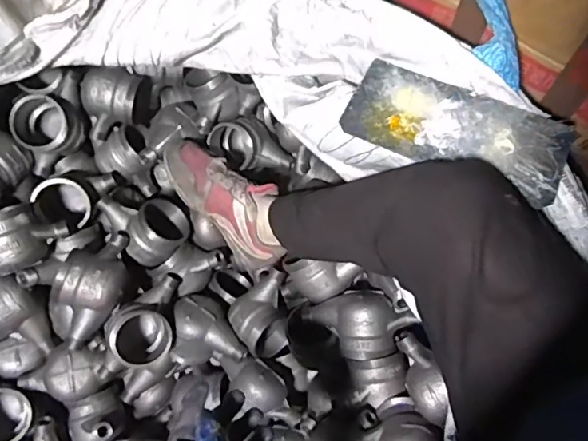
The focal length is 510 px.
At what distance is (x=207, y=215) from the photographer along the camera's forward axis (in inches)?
30.41

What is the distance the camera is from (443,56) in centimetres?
55.4

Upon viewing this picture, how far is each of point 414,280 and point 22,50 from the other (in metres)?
0.501

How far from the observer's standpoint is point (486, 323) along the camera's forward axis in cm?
44.1

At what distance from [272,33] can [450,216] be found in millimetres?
297

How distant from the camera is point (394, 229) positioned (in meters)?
0.494

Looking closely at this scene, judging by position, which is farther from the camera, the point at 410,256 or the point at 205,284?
the point at 205,284

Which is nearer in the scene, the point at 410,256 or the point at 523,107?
the point at 410,256

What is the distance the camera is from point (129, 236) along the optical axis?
74.4 cm

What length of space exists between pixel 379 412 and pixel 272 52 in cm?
46.4

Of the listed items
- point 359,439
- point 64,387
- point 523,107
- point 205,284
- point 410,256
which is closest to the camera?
point 410,256

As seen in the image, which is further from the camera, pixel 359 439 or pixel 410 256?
pixel 359 439

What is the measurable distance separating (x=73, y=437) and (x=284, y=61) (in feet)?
2.031

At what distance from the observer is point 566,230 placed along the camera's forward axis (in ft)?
1.760

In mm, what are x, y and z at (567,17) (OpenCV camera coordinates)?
(282, -210, 506)

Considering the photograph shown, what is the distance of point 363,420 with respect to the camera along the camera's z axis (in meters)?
0.627

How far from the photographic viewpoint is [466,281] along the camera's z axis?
1.461 feet

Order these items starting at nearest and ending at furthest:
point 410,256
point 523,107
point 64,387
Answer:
point 410,256, point 523,107, point 64,387

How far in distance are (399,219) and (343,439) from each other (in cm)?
29.7

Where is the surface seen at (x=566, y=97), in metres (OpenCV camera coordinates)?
(0.328, -0.149, 0.594)

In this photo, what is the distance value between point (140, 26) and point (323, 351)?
0.482 metres

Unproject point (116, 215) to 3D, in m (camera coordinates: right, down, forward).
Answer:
(-0.259, -0.008, 0.765)

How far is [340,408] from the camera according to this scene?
2.133 feet
